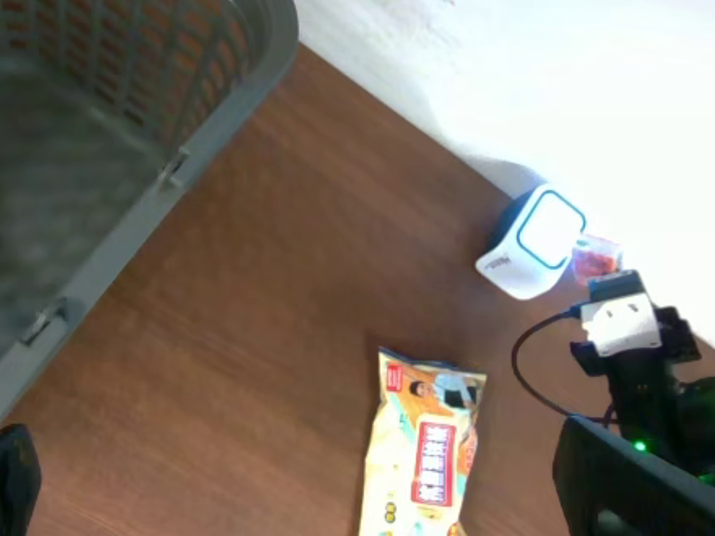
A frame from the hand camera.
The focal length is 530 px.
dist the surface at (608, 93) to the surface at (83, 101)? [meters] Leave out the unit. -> 0.56
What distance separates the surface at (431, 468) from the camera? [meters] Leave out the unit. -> 0.57
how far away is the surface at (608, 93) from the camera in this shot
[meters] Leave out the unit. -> 0.60
